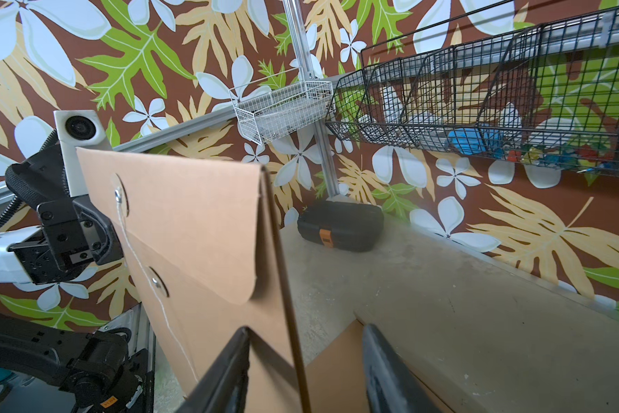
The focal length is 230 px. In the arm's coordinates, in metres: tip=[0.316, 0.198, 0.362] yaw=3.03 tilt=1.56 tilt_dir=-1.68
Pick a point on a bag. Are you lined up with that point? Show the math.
Bag: at (197, 232)
Spot straight below the gripper: (306, 338)
Offset right in the picture: about -0.033 m
Offset up in the picture: about 0.016 m
Picture right, in the arm's axes = (cos(yaw), sin(yaw)) = (cos(3.03), sin(3.03)) = (-0.994, 0.111)
Picture up, in the arm's axes = (-sin(yaw), cos(yaw)) = (-0.111, -0.994)
Move = offset right * picture right + offset up * picture up = -0.033 * (-0.994, 0.111) + 0.016 * (-0.111, -0.994) = (0.031, -0.020) m
Goal = tip + move = (0.316, 0.198) + (0.031, -0.020) = (0.347, 0.178) m
Length of the move = sqrt(0.031^2 + (-0.020)^2) = 0.037 m
Lined up (within 0.02 m)? 0.037 >= 0.02, so no
